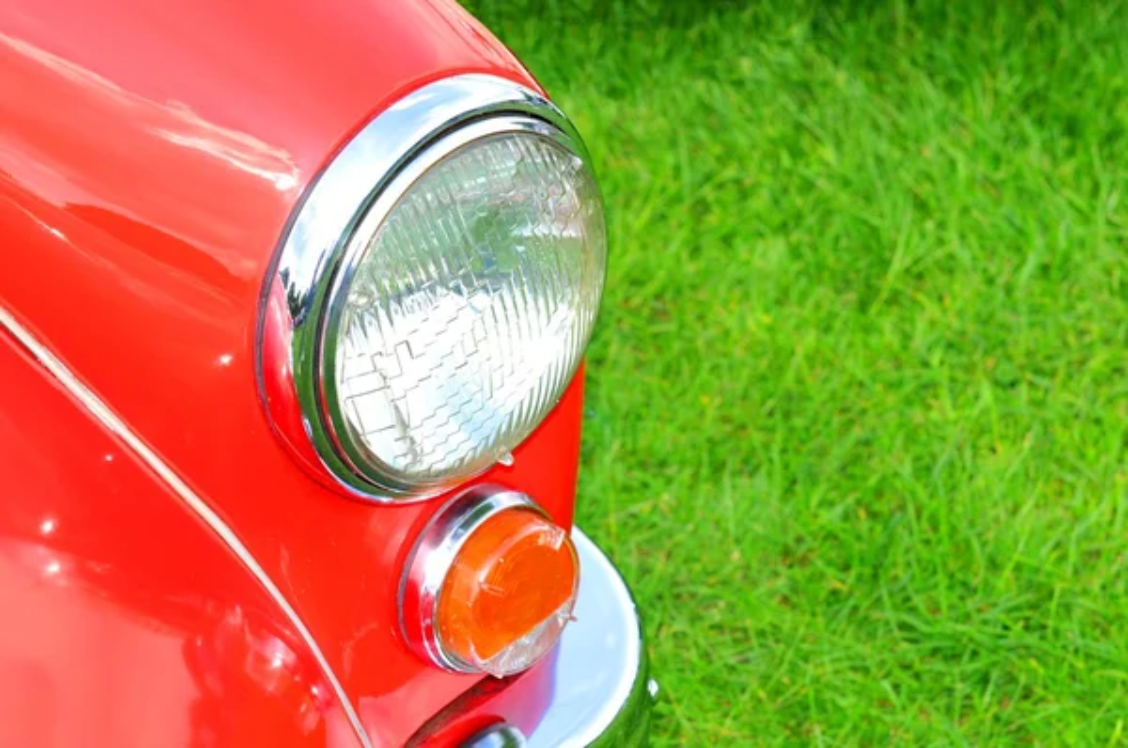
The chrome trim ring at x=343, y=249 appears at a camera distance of ninety-four centimetres.
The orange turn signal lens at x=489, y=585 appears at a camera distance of one hundred five centimetres.
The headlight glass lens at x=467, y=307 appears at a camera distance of one hundred centimetres.
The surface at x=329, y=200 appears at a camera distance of ninety-four centimetres.
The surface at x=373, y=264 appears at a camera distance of ninety-six centimetres.
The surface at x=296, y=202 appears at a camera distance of ninety-four centimetres.
